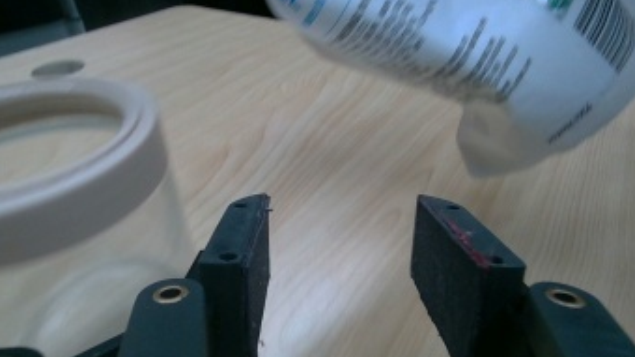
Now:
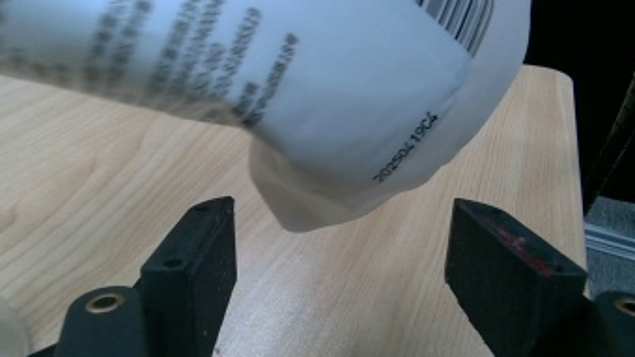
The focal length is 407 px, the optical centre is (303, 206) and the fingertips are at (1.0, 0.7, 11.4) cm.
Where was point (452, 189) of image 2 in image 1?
[560, 179]
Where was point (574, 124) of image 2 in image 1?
out of view
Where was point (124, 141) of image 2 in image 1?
[249, 131]
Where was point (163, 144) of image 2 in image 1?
[283, 137]
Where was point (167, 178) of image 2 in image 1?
[292, 166]
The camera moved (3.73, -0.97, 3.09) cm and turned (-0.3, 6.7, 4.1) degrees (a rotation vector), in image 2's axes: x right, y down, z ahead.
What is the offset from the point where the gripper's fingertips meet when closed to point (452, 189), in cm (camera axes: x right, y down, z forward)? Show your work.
Match in image 1: (560, 179)
Lens distortion: small
Corrected for the turn = (560, 179) rotated by (0.3, -6.7, -4.1) degrees = (495, 163)
Disparity in x = 495 - 452 = 43 px
Pixels from centre = 495 - 303 = 192 px
Depth = (focal length * move right - pixels from centre * move ahead) / disparity = (407 * 3.73 - 192 * 3.09) / 43 = (1518.11 - 593.28) / 43 = 924.83 / 43 = 21.5 cm
Right of the camera = (x - centre x) * depth / focal length = (452 - 303) * 21.5 / 407 = 7.9 cm
Down from the camera = (y - centre y) * depth / focal length = (189 - 206) * 21.5 / 407 = -0.9 cm
Offset = (right, down, depth) - fingertips = (7.9, -0.9, 21.5) - (1.0, 0.7, 11.4) = (6.9, -1.6, 10.1) cm
Between the fingers? no
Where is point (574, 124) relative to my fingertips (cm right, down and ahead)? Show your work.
Match in image 1: out of view, so can't triangulate
Depth by eye: about 27.7 cm
Right of the camera: about 18.7 cm
Down from the camera: about -5.6 cm
Offset = (right, down, depth) - fingertips = (18.7, -5.6, 27.7) - (1.0, 0.7, 11.4) = (17.7, -6.3, 16.3) cm
Between the fingers? no
